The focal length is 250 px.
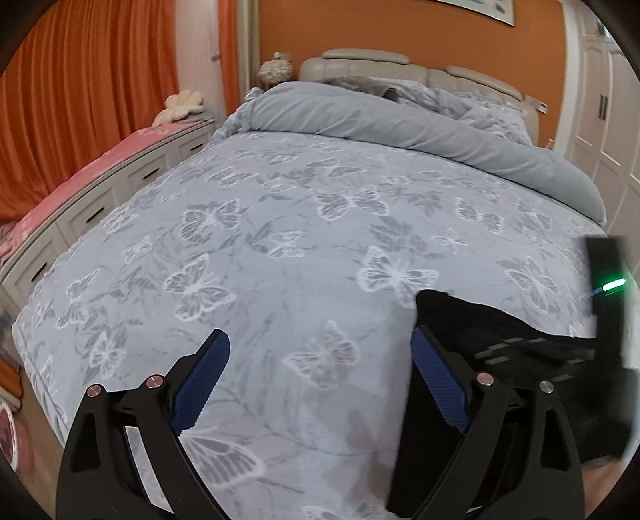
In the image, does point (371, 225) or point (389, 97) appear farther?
point (389, 97)

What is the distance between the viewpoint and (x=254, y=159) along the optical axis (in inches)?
26.65

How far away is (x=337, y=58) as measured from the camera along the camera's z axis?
4.475 ft

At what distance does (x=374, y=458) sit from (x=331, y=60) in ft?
6.711

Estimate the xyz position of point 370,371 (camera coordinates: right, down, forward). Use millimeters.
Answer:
(53, 114, 231)

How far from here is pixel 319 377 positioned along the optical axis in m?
0.227

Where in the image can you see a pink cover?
[85, 172]

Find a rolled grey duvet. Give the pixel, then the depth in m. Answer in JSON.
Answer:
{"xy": [400, 120], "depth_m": 0.778}

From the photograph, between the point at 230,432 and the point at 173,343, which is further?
the point at 173,343

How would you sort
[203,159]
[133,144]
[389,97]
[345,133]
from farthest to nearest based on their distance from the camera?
[133,144], [389,97], [345,133], [203,159]

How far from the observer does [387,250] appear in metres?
0.371

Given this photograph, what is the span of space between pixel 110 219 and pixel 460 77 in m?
2.081

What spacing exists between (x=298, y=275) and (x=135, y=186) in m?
1.512

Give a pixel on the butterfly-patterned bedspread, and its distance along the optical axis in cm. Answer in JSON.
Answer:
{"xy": [280, 224], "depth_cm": 42.0}

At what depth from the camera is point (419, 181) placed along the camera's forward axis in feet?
1.882

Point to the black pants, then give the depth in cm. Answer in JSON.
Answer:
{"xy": [500, 352], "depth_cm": 13.9}

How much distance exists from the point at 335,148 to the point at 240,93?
1408mm

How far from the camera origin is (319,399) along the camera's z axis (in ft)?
0.686

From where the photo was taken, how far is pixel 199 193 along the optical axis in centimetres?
51.7

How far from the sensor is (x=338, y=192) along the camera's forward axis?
0.511 metres

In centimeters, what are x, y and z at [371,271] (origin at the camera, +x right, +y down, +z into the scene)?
(7.4, 1.6, 33.8)
